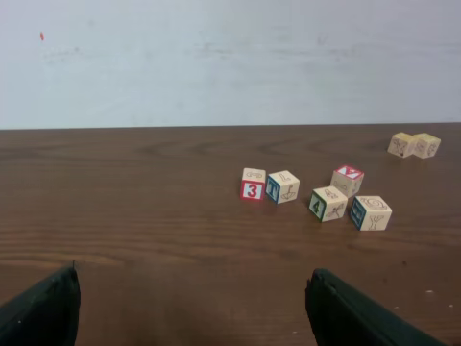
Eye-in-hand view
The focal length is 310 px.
measured fingertip distance to the red-faced cube at (254, 176): 12.8 inches
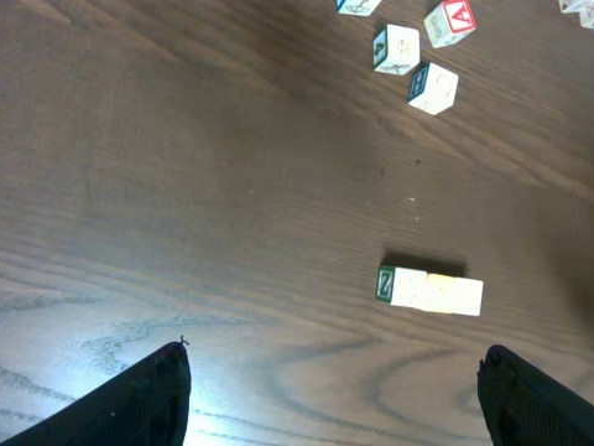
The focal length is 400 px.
measured fingertip distance to the red-faced cube: 13.9 inches
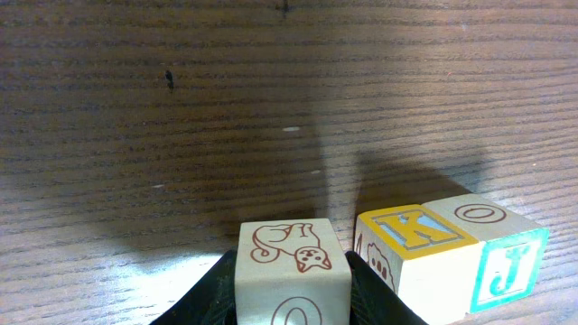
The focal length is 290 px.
measured fingertip distance to the blue-lettered block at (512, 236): 2.9 inches
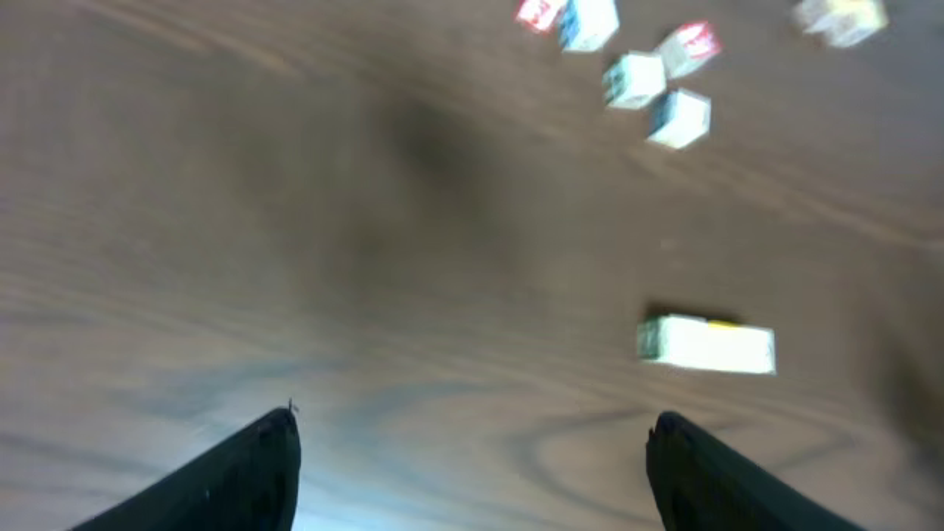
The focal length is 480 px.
measured fingertip distance to the red-faced cube at (689, 46): 15.8 inches
